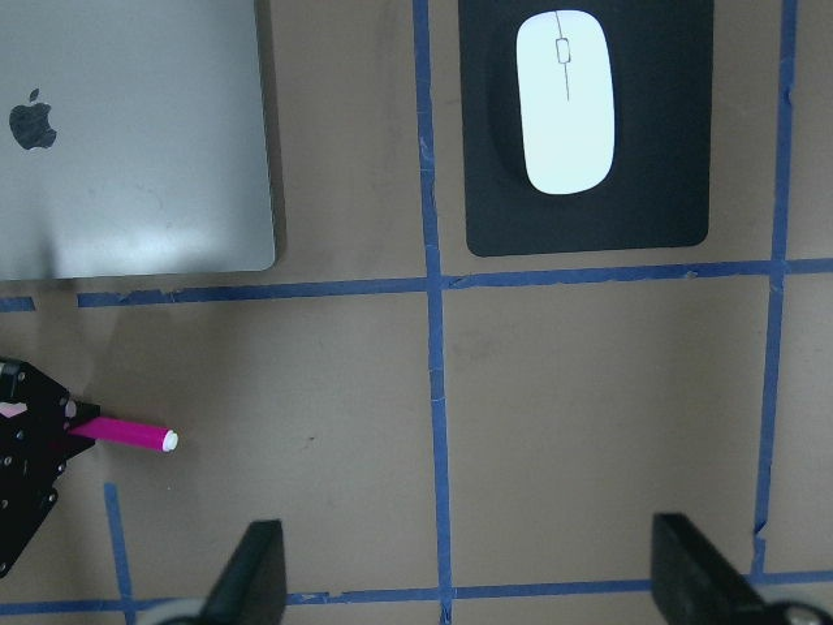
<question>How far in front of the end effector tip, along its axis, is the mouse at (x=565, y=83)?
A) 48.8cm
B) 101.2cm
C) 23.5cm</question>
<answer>C) 23.5cm</answer>
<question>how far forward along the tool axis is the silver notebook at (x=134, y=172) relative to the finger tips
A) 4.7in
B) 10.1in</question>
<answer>B) 10.1in</answer>
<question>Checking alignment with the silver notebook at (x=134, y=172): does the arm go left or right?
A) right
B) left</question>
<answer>B) left</answer>
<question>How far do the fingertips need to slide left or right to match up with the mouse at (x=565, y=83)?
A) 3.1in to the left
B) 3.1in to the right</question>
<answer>B) 3.1in to the right</answer>
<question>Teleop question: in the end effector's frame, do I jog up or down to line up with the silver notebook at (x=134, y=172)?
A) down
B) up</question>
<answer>B) up</answer>
